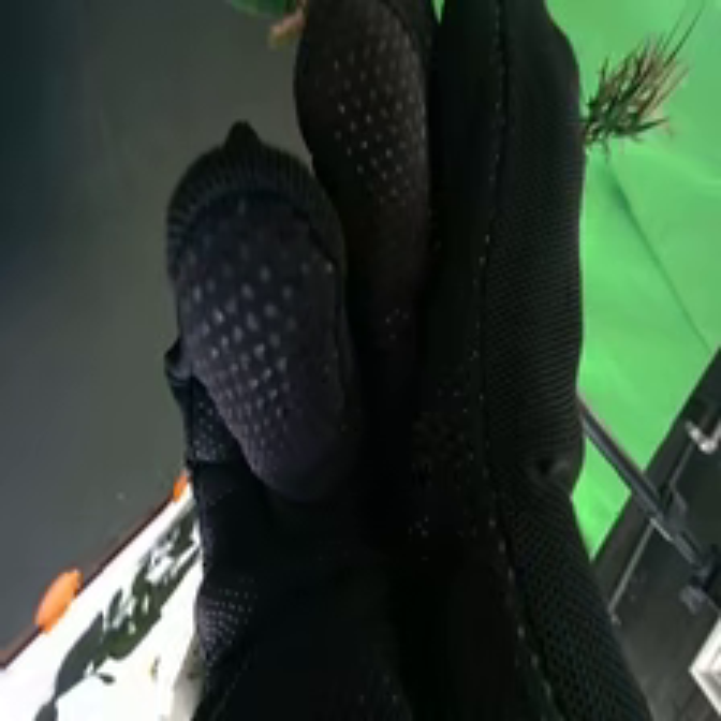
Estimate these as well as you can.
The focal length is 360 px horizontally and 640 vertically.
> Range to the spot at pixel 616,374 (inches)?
I'd estimate 46 inches.
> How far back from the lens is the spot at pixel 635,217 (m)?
Around 1.15 meters.
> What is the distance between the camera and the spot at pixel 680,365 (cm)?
Its depth is about 115 centimeters.
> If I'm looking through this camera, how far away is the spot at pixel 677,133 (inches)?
Approximately 42 inches.
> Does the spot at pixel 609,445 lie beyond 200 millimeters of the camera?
yes
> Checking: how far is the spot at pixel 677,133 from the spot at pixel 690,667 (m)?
About 1.21 meters apart.
